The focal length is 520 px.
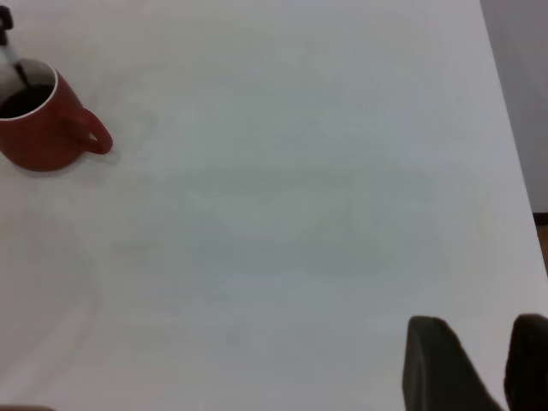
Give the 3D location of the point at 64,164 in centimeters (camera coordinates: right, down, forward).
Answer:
(-22.0, -4.9, 56.3)

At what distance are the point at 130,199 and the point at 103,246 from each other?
2.24 inches

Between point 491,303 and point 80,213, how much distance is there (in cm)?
41.3

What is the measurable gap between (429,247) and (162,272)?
264mm

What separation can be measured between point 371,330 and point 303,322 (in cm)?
6.2

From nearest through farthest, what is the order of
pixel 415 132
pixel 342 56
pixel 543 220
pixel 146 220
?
pixel 146 220 < pixel 415 132 < pixel 342 56 < pixel 543 220

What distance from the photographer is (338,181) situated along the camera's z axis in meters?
0.56

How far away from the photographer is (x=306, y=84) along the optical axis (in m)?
0.62

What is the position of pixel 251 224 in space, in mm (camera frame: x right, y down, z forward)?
(-18, 15, 531)

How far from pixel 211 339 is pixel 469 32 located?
0.49 meters

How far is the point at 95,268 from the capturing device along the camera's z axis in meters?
0.51

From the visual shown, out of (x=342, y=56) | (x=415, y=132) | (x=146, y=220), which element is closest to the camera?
(x=146, y=220)

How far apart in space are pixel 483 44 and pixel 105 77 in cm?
46.4

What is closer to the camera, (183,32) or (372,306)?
(372,306)

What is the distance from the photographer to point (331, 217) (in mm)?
535

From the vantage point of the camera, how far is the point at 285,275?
0.51 meters

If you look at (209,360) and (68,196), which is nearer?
(209,360)

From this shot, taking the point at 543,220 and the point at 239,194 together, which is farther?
the point at 543,220

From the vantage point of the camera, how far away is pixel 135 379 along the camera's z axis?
45.9cm

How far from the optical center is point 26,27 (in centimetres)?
67.0

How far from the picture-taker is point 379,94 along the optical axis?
0.61 meters

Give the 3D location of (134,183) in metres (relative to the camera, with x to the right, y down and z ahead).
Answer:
(-0.144, -0.028, 0.556)

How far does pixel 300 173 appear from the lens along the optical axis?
22.09 inches
